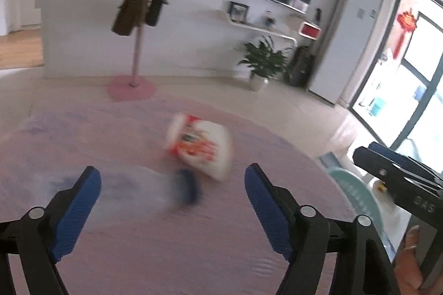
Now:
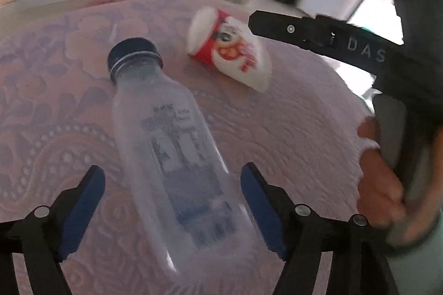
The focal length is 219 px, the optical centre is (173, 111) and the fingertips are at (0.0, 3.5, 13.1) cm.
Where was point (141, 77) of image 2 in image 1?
[124, 162]
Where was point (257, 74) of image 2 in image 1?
[218, 166]
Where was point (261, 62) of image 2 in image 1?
[222, 157]
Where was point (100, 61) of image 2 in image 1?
[101, 146]
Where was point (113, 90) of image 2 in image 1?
[105, 168]
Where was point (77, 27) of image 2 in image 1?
[88, 118]
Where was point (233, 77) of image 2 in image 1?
[197, 168]
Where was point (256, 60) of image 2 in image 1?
[217, 156]
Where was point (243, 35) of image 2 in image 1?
[208, 136]
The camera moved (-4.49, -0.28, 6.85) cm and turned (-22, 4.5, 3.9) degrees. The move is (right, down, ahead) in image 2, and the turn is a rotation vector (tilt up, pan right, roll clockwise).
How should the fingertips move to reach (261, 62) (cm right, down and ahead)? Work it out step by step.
In image 1: (222, 157)
Lens distortion: too large to triangulate
Estimated depth ≈ 18.2 cm
Right of the camera ≈ 7.9 cm
Down from the camera ≈ -4.4 cm
Offset = (right, down, depth) - fingertips = (7.9, -4.4, 18.2) - (0.0, 3.5, 13.1) = (7.9, -7.9, 5.1) cm
Would closing now pinch that exact spot? no
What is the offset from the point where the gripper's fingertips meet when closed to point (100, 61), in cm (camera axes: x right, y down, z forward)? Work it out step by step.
In image 1: (101, 146)
Lens distortion: small
Corrected for the turn = (101, 146) rotated by (22, -4.5, -3.9) degrees = (80, 66)
Parallax in x = 80 - 100 = -20 px
Pixels from centre = 80 - 173 = -93 px
Depth = (focal length · move right - pixels from centre · move ahead) / parallax = (219 · (-4.49) - (-93) · 6.85) / (-20) = (-983.31 - (-637.05)) / (-20) = -346.26 / (-20) = 17.3 cm
Right of the camera ≈ -6.1 cm
Down from the camera ≈ -4.2 cm
Offset = (right, down, depth) - fingertips = (-6.1, -4.2, 17.3) - (0.0, 3.5, 13.1) = (-6.1, -7.7, 4.2) cm
Would closing now pinch that exact spot? no
